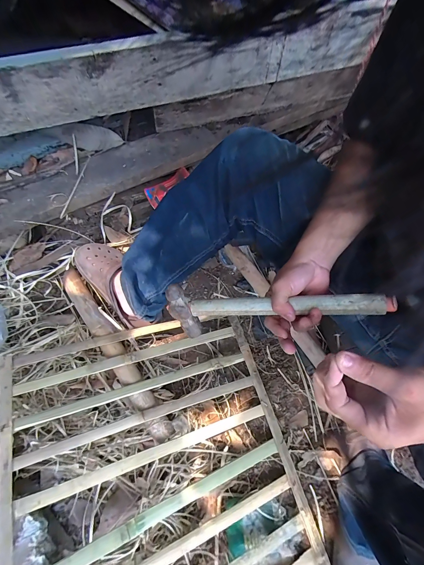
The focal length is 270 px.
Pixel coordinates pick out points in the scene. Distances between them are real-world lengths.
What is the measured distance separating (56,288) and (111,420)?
0.349 meters

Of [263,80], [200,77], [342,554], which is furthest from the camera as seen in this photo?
[263,80]

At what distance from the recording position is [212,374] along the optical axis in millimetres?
624

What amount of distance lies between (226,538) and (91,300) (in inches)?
20.97

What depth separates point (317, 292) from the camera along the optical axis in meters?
0.374

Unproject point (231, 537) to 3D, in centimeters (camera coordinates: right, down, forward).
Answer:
(3.7, 47.0, 50.2)

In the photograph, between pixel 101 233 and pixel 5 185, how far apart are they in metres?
0.236

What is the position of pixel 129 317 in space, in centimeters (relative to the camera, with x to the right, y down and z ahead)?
(-19.7, 8.4, 65.1)

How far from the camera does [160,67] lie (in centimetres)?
53.5

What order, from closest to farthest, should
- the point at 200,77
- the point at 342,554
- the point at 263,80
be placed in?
1. the point at 342,554
2. the point at 200,77
3. the point at 263,80

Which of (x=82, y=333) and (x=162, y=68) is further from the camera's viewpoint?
(x=82, y=333)

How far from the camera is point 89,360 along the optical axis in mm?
598

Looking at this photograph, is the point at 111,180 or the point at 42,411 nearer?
the point at 42,411

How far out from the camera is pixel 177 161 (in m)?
0.736

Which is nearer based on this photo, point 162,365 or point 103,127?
point 162,365

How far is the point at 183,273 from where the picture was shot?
56.3 cm

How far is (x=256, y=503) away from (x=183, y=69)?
2.826ft

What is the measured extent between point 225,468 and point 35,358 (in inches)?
17.07

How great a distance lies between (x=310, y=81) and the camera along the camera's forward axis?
78.3 centimetres

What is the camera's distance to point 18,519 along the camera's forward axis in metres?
0.435

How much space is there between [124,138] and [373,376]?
78.9 centimetres

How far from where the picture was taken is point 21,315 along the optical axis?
2.159 ft

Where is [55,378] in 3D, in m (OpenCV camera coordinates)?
(-0.308, 0.189, 0.536)
